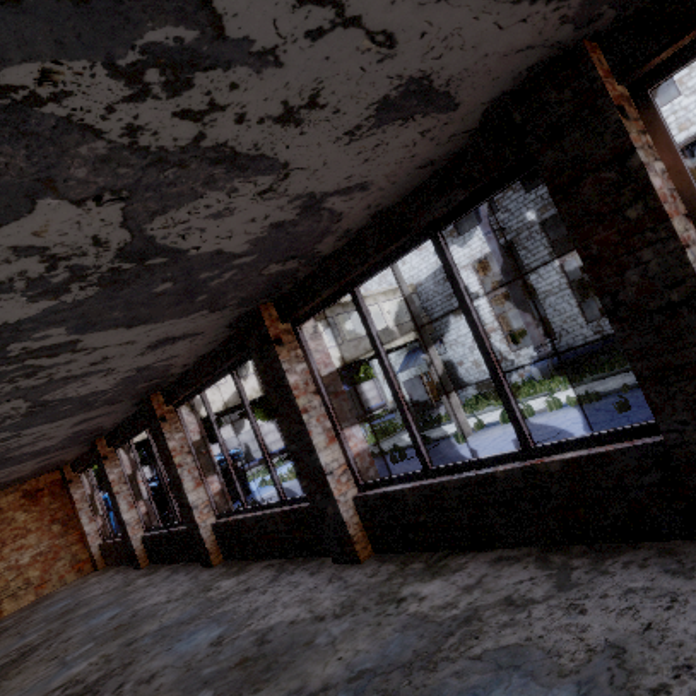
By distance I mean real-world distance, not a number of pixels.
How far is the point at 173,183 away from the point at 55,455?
12.6m

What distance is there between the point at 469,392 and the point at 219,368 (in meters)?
23.8

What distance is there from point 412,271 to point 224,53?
29.5 metres

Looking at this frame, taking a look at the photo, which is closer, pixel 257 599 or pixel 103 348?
pixel 103 348

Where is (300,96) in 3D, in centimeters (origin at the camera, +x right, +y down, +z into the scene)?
(-22, -122, 260)

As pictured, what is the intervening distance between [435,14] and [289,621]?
5.34 metres

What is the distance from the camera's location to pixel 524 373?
1073 inches

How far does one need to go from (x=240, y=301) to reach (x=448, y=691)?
4.18 meters

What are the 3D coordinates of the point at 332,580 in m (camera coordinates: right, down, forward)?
(-0.14, 2.54, 6.23)

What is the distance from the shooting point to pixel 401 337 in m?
29.5

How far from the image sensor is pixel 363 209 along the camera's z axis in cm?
461

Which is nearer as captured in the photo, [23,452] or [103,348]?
[103,348]

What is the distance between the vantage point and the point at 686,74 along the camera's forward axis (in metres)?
18.5

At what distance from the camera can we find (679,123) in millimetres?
19053

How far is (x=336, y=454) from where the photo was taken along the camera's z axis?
21.6 feet

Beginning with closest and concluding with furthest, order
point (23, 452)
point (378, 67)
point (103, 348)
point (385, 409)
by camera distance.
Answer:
1. point (378, 67)
2. point (103, 348)
3. point (23, 452)
4. point (385, 409)

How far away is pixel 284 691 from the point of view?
13.7 ft

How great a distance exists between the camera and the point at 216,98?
2386 mm

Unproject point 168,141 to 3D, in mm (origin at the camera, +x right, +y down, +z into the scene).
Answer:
(-824, -971, 2576)

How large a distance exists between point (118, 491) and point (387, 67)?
43.3 feet

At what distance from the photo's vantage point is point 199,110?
2427 mm

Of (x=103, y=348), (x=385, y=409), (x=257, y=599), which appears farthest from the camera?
(x=385, y=409)

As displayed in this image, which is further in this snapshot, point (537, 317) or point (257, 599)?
point (537, 317)
